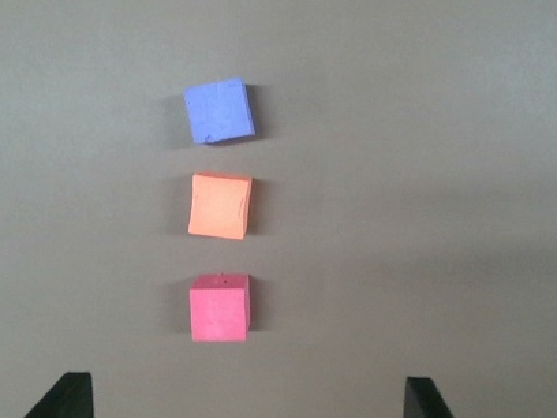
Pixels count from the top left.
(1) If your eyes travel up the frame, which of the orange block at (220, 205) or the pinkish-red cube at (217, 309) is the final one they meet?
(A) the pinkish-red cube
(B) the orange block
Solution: (B) the orange block
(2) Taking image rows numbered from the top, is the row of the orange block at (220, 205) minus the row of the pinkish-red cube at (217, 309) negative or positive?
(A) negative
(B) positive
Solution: (A) negative
